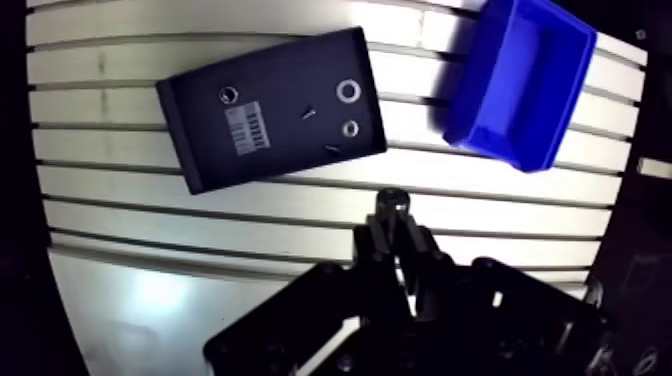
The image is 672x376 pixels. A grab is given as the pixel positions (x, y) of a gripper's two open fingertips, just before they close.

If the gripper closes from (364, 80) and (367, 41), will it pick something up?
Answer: No

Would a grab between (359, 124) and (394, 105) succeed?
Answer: Yes

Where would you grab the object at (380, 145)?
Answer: [[358, 90], [385, 87]]

